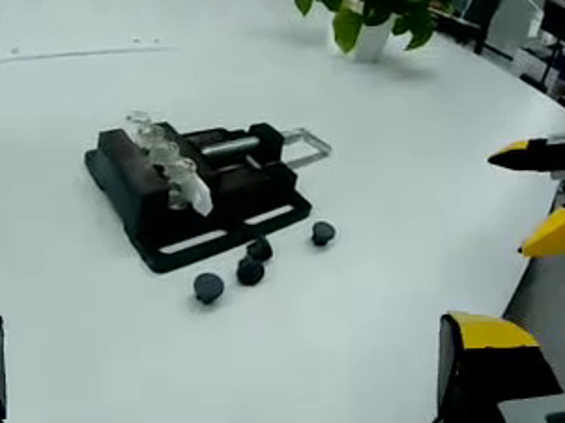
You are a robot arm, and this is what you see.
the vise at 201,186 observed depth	26 cm
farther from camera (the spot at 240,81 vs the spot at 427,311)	the spot at 240,81
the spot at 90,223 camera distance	26 cm
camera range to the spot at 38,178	28 cm
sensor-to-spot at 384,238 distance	36 cm
